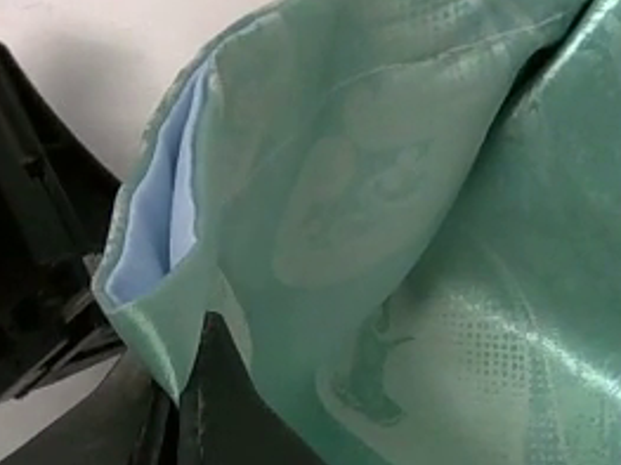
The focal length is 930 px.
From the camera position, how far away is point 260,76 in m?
0.17

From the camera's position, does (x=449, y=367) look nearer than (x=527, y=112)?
No

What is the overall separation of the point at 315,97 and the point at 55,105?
8.62 inches

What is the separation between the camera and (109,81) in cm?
36.5

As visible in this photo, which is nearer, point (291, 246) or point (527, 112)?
point (291, 246)

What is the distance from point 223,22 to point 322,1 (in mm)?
169

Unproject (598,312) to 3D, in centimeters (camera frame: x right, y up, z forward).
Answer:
(7.2, -2.0, 24.0)

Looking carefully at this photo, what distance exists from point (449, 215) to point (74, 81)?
0.644 feet

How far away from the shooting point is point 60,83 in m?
0.38

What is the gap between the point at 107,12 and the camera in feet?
1.22

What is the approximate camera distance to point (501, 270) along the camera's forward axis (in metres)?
0.24

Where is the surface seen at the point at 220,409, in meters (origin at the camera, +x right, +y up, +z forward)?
(-0.010, -0.019, 0.101)

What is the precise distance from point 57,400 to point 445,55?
22.8 cm

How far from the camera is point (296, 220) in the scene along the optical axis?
19.2cm

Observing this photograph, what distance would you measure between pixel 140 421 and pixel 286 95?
0.307ft

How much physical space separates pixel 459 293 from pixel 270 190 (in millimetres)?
85

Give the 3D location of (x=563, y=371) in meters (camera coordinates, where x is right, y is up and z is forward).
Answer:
(0.065, -0.036, 0.245)

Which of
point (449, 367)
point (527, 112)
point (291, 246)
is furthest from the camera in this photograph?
point (449, 367)

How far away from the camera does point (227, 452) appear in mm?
90

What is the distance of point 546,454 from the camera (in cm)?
24.6

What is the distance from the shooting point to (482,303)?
0.25 metres

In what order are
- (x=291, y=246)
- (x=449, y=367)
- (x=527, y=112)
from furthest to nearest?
(x=449, y=367) > (x=527, y=112) > (x=291, y=246)
